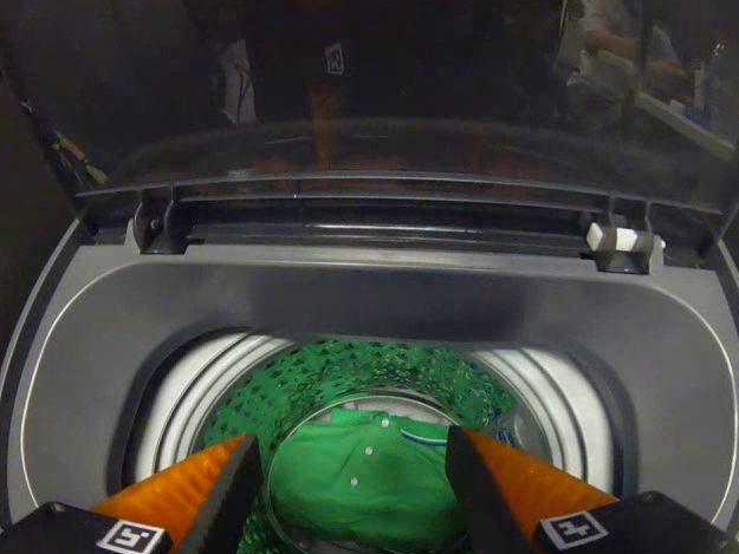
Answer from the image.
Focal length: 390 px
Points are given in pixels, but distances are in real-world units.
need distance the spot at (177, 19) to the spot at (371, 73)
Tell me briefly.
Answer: Straight line: 90 millimetres.
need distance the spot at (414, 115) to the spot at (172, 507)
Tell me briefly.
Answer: Straight line: 194 millimetres.
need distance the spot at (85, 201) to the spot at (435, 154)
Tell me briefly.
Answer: Straight line: 211 millimetres.
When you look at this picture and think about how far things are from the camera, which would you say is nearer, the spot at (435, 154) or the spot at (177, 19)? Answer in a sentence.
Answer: The nearer one is the spot at (177, 19).
